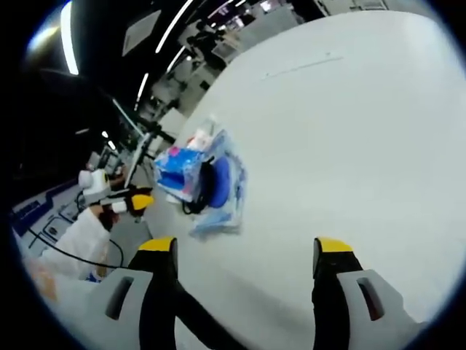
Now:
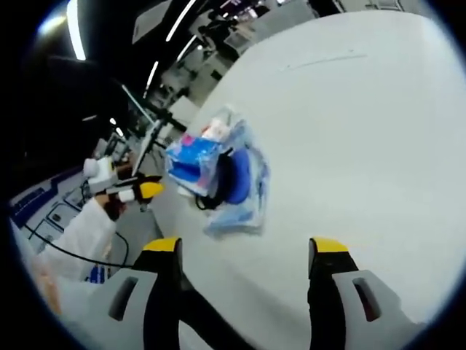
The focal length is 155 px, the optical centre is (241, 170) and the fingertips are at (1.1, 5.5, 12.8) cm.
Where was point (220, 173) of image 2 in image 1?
[202, 180]
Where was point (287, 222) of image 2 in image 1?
[263, 220]
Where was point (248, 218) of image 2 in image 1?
[228, 219]
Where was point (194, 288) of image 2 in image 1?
[185, 290]
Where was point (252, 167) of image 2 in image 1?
[231, 172]
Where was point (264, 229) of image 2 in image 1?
[242, 228]
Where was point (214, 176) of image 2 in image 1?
[197, 183]
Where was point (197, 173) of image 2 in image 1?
[182, 180]
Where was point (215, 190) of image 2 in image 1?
[198, 195]
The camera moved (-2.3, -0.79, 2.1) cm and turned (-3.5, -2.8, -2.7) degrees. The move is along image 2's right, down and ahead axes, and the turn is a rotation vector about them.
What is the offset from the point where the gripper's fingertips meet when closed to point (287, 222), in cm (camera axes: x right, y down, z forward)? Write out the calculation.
Match in image 1: (263, 220)
Lens distortion: too large to triangulate
Estimated depth ≈ 18.1 cm
Right of the camera ≈ 5.9 cm
Down from the camera ≈ 6.5 cm
Offset = (right, down, depth) - fingertips = (5.9, 6.5, 18.1) - (1.1, 5.5, 12.8) = (4.8, 1.0, 5.3) cm
Is that point where the fingertips would close? no
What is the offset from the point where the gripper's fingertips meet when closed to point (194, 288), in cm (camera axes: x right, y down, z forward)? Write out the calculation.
Match in image 1: (185, 290)
Lens distortion: too large to triangulate
Estimated depth ≈ 22.1 cm
Right of the camera ≈ -9.0 cm
Down from the camera ≈ 22.6 cm
Offset = (right, down, depth) - fingertips = (-9.0, 22.6, 22.1) - (1.1, 5.5, 12.8) = (-10.1, 17.1, 9.3) cm
Is that point where the fingertips would close? no
